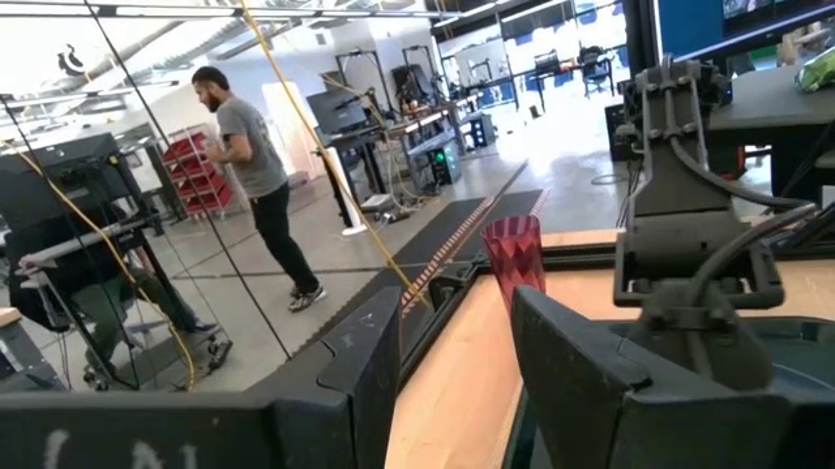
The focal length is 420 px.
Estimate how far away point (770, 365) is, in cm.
19.7
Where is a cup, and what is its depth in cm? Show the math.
Pixel: (512, 236)
Endpoints: (492, 269), (542, 254)
Size in pixels = √((542 − 492)² + (269 − 254)²) = 52 px
True size ≈ 7.9 cm
Depth = focal length × true size / size in pixels = 420 × 7.9 / 52 = 63.8 cm
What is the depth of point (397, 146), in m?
4.957
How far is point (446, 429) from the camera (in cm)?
52.1
